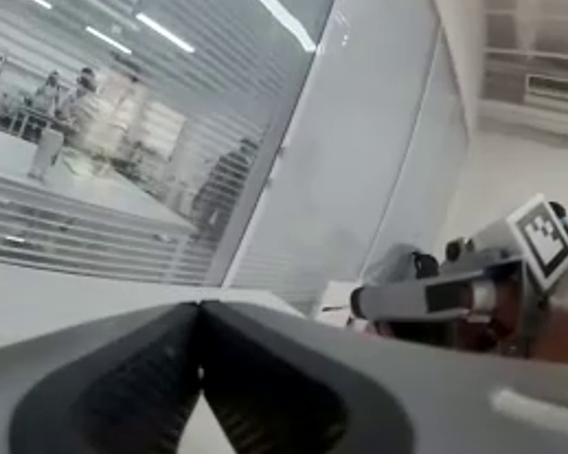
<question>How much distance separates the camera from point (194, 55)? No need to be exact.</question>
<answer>About 598 millimetres.</answer>
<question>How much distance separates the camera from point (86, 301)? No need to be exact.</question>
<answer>About 487 millimetres.</answer>
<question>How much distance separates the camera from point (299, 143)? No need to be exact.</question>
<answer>About 953 millimetres.</answer>
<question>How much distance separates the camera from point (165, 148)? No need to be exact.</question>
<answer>About 628 millimetres.</answer>
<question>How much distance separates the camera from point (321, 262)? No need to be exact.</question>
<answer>About 1357 millimetres.</answer>
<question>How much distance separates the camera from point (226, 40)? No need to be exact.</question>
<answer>About 643 millimetres.</answer>
